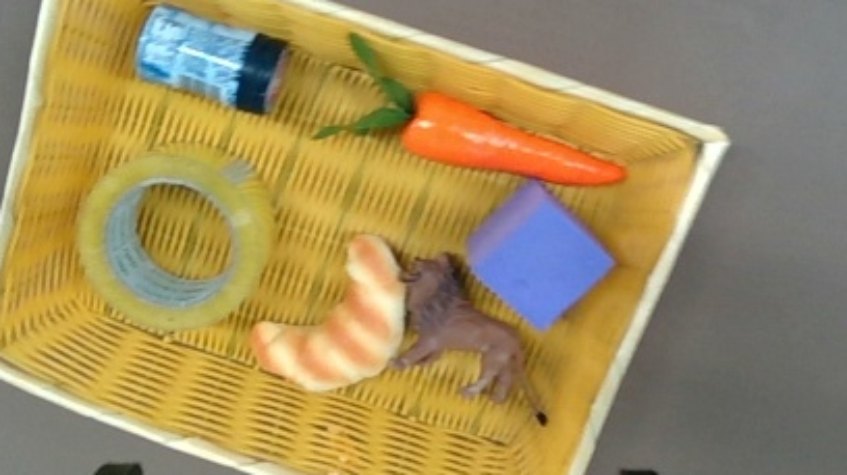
If the length of the tape is found by multiplying the length of the yellow basket located at (401, 446) by some factor, would a factor smaller than 1 be wrong?
Answer:
no
For the sentence 'the tape is ___ than the yellow basket located at (401, 446)', which word would give a wrong statement, smaller or bigger?
Answer:
bigger
From the viewpoint of someone looking back toward the camera, is the tape on their right or left?
Answer:
right
